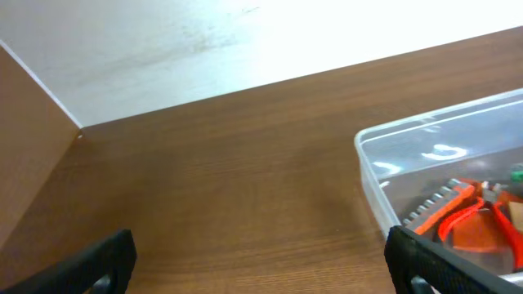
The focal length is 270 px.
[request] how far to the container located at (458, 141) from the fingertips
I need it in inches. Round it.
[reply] 14
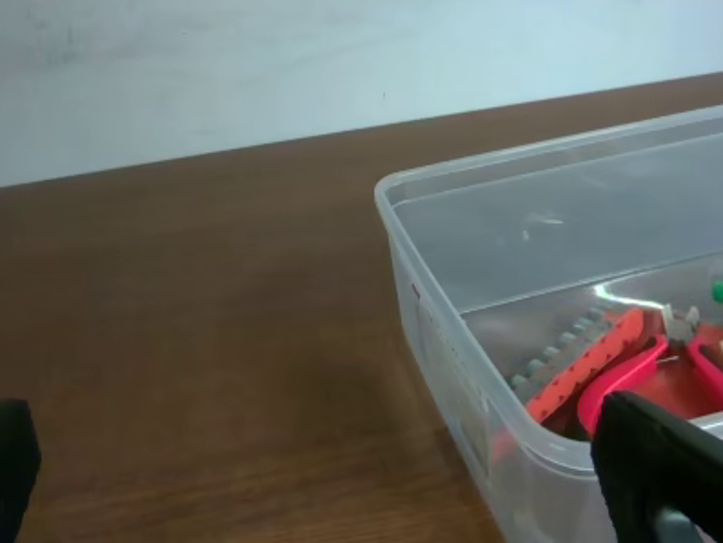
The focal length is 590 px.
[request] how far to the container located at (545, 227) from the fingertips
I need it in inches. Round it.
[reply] 11
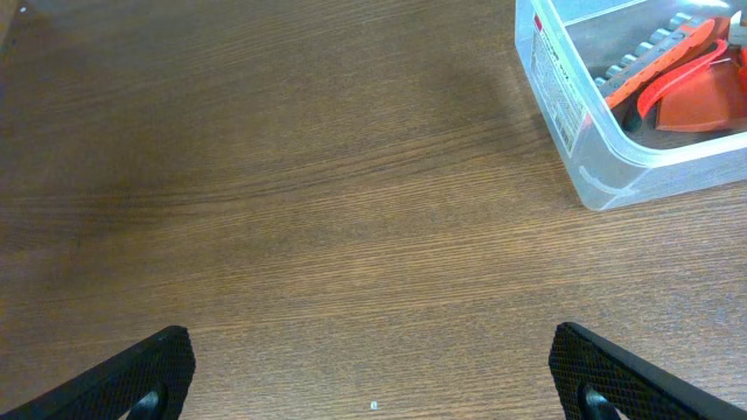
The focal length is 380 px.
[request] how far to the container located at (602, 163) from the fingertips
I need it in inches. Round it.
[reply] 7
